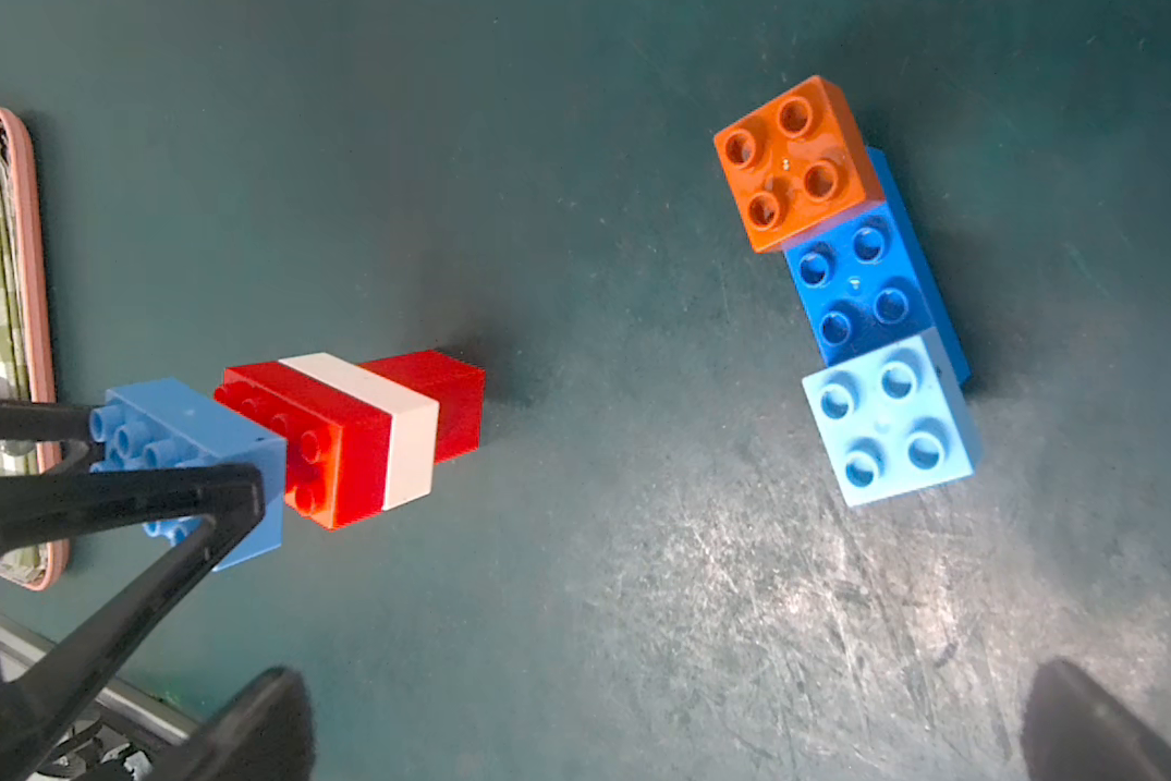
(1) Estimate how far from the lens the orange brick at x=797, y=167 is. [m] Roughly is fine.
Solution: 0.18 meters.
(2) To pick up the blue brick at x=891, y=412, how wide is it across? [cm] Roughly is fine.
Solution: 3 centimeters.
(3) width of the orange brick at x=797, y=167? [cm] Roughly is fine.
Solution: 3 centimeters.
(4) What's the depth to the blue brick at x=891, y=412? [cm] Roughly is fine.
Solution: 18 centimeters.
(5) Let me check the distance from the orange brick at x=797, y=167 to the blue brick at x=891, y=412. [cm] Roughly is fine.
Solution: 6 centimeters.
